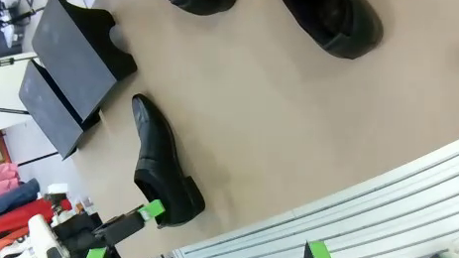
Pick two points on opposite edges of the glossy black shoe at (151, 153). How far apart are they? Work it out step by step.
Physical span ≈ 24.7 cm
Edge pixels: (132, 112), (183, 222)
Span in pixels = √((183 − 132)² + (222 − 112)²) = 121 px
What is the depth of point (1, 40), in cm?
387.1
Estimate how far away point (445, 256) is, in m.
0.492
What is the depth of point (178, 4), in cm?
46.9
